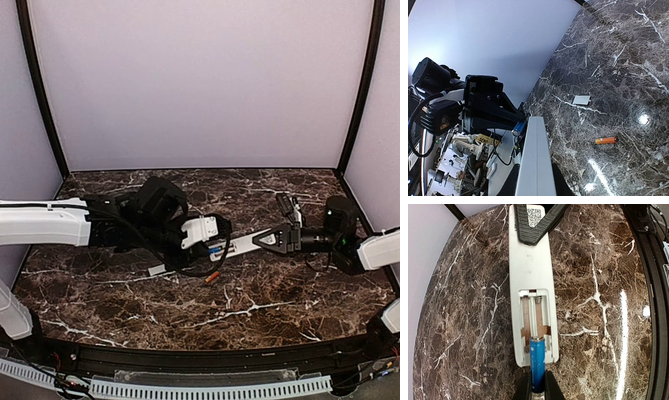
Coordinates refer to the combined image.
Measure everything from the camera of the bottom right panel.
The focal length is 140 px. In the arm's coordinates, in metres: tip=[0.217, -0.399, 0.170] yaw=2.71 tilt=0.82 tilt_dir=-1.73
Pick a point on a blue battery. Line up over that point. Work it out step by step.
Blue battery: at (537, 361)
Spot straight below the gripper: (538, 376)
Gap right in the picture ≈ 0.003 m
Gap up in the picture ≈ 0.012 m
Picture right, in the arm's axes = (cos(yaw), sin(yaw)) = (cos(2.71), sin(2.71)) = (-0.908, 0.418)
Picture up, in the arm's axes = (-sin(yaw), cos(yaw)) = (-0.418, -0.908)
Move = gap right × picture right + gap up × picture up = 0.003 × (-0.908, 0.418) + 0.012 × (-0.418, -0.908) = (-0.008, -0.010) m
New position = tip + move = (0.217, -0.399) + (-0.008, -0.010) = (0.209, -0.409) m
Distance to move = √((-0.008)² + (-0.010)²) = 0.013 m
Lined up to begin with (within 0.02 m)? 0.013 < 0.02, so yes
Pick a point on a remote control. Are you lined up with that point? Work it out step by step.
Remote control: at (530, 265)
Spot straight below the gripper: (538, 376)
Gap right in the picture ≈ -0.001 m
Gap up in the picture ≈ 0.084 m
Picture right, in the arm's axes = (cos(yaw), sin(yaw)) = (cos(2.71), sin(2.71)) = (-0.908, 0.418)
Picture up, in the arm's axes = (-sin(yaw), cos(yaw)) = (-0.418, -0.908)
Move = gap right × picture right + gap up × picture up = -0.001 × (-0.908, 0.418) + 0.084 × (-0.418, -0.908) = (-0.034, -0.077) m
New position = tip + move = (0.217, -0.399) + (-0.034, -0.077) = (0.183, -0.476) m
Distance to move = √((-0.034)² + (-0.077)²) = 0.084 m
Lined up (within 0.02 m)? 0.084 ≥ 0.02, so no
